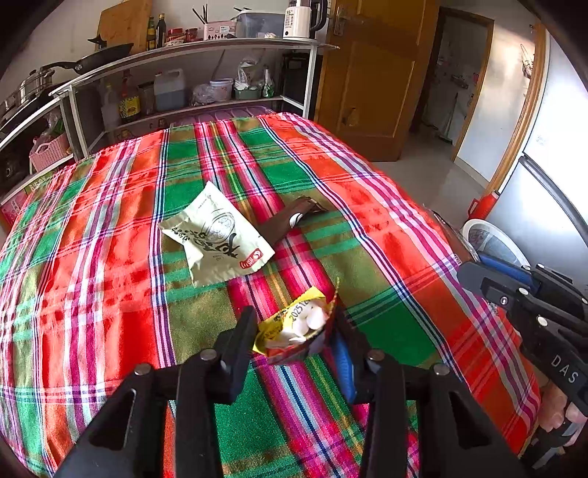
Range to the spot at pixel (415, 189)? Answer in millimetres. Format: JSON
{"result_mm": 1282}
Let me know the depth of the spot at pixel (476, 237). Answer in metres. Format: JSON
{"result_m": 0.322}
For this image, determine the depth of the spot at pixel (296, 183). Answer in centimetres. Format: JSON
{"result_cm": 21.8}
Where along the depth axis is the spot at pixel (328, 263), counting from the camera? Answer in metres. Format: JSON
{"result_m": 0.158}
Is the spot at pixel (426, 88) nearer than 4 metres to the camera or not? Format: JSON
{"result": true}
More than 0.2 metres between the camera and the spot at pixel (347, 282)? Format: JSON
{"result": false}
